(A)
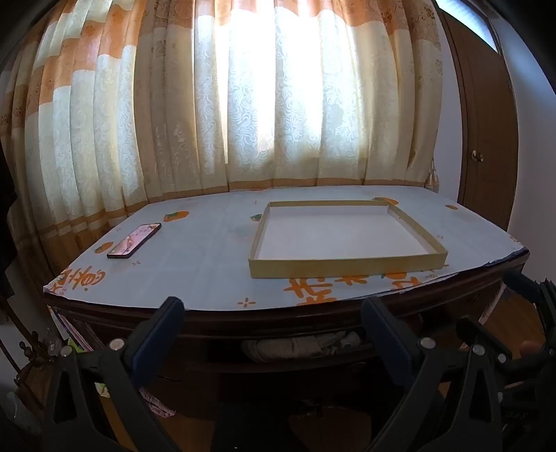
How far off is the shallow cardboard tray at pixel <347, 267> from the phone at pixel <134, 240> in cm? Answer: 43.8 centimetres
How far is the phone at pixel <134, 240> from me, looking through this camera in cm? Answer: 41.1 centimetres
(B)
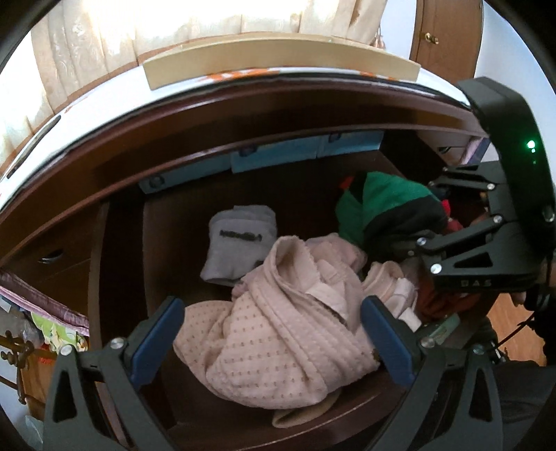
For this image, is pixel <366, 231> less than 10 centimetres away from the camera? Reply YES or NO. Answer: NO
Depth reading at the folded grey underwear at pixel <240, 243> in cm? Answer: 18.3 centimetres
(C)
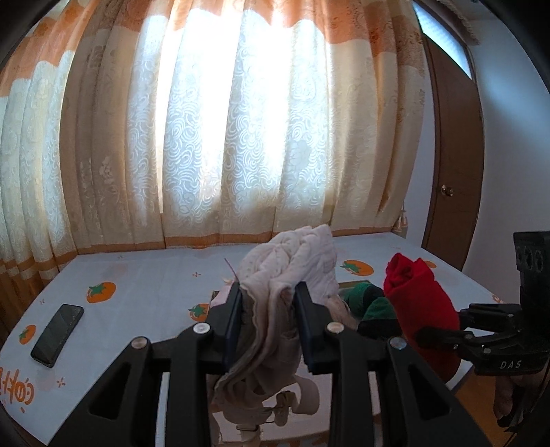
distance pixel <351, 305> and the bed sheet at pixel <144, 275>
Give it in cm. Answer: 43.5 centimetres
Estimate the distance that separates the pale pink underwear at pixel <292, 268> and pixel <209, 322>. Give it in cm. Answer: 5.3 centimetres
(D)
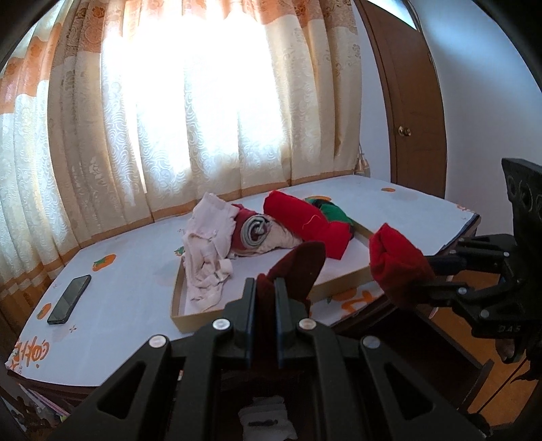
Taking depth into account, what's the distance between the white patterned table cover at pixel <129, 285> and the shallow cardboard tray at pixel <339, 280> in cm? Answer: 34.9 centimetres
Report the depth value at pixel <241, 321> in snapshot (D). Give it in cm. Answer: 8.2 centimetres
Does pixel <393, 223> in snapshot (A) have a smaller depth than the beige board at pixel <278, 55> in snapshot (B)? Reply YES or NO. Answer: NO
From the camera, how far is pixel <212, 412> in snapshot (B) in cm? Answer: 13.2 centimetres
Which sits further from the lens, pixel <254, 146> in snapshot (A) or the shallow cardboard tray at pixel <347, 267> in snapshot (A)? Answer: Pixel <254, 146> in snapshot (A)
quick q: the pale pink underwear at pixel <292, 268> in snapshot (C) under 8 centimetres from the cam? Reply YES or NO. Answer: NO
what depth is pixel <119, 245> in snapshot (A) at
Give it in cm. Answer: 39.3 centimetres
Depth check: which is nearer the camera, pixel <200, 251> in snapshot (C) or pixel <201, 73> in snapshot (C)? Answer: Pixel <201, 73> in snapshot (C)
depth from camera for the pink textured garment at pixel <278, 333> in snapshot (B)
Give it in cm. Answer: 10.6 centimetres
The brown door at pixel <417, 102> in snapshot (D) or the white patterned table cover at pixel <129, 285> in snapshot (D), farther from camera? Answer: The brown door
